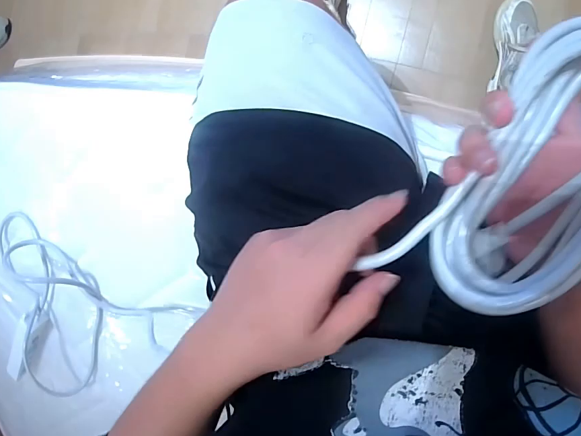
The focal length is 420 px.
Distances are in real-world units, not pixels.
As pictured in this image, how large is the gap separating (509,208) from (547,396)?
139 mm

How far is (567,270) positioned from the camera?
0.183 meters

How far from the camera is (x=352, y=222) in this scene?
0.226 metres

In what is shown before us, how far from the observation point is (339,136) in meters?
0.317

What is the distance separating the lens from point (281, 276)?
0.228 metres

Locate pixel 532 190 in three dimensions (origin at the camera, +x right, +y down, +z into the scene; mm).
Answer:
(148, -21, 225)

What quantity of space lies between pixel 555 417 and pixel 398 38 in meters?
0.810

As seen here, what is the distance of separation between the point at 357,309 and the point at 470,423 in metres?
0.117

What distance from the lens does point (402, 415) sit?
24.6 cm

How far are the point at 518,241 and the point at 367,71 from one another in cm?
21.3

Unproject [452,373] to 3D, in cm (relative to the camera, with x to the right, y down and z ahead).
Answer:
(10.9, 10.5, 25.1)

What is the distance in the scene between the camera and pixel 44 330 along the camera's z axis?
621 mm

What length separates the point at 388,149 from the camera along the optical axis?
0.340 metres

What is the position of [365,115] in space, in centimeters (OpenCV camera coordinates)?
(6.0, -8.6, 33.5)

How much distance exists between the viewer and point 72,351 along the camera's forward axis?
62.5 centimetres

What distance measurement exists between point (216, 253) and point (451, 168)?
0.679ft

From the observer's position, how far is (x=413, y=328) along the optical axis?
0.965 feet
